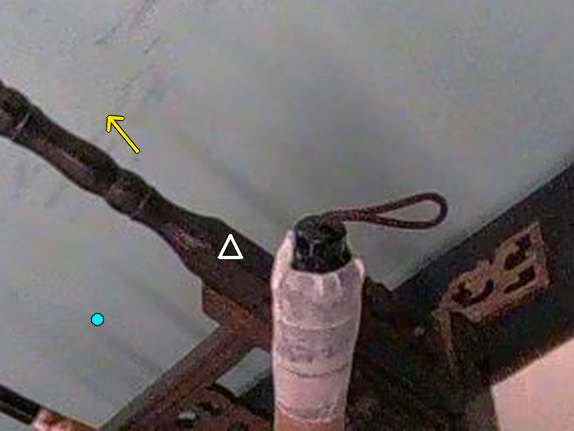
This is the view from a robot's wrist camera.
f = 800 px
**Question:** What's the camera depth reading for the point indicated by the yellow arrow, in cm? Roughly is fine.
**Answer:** About 35 centimeters

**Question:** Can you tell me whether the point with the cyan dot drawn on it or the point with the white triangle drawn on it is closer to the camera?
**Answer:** The point with the white triangle drawn on it

